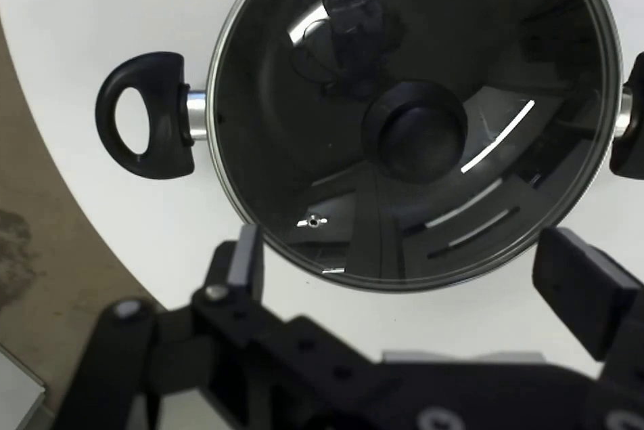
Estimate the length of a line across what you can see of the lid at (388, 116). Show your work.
True size ≈ 24.9 cm
Endpoints: (209, 116), (615, 116)
Apparent size = 615 - 209 = 406 px
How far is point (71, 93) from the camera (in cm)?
42.5
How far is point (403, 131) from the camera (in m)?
0.27
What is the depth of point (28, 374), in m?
1.52
